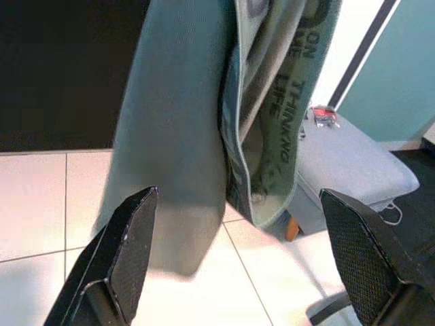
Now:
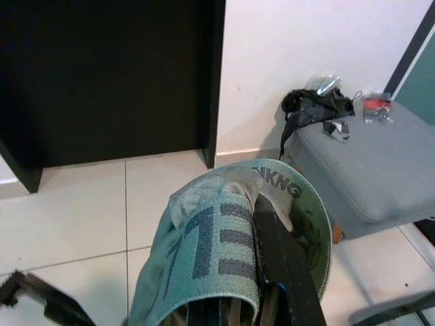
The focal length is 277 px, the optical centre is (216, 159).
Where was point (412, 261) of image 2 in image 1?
hidden
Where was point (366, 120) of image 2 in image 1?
[318, 124]
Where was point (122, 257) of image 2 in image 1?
[59, 257]
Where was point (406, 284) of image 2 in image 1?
hidden
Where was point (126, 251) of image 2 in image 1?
[64, 251]
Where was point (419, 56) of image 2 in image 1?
[355, 77]
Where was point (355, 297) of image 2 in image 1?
[311, 290]
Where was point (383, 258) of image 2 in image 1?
[332, 254]
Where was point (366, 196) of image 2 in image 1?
[325, 186]
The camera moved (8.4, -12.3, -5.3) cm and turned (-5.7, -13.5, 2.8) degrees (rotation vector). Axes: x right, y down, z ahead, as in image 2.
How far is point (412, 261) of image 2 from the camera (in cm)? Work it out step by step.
In image 1: hidden, so can't triangulate
Depth ≈ 98.5 cm
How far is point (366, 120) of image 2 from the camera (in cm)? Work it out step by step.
In image 1: (318, 124)
Lens distortion: small
Without the rotation = (318, 124) rotated by (5.7, 13.5, -2.8) degrees = (401, 81)
Parallax in y = 81 - 120 = -39 px
Pixels from centre = 81 - 159 = -78 px
Depth = (focal length · move down - pixels from centre · move ahead) / parallax = (277 · (-12.3) - (-78) · (-5.3)) / (-39) = (-3407.1 - 413.4) / (-39) = -3820.5 / (-39) = 98.0 cm
